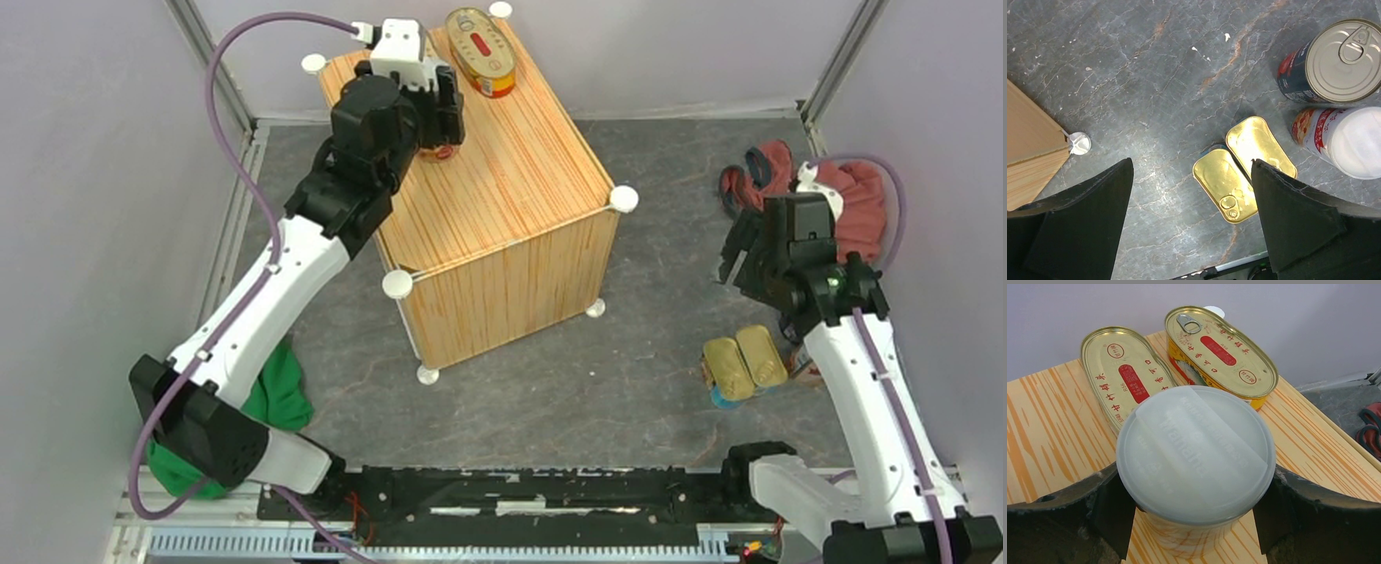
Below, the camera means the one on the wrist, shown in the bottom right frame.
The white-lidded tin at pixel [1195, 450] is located 58 mm from the end effector's fingertips.
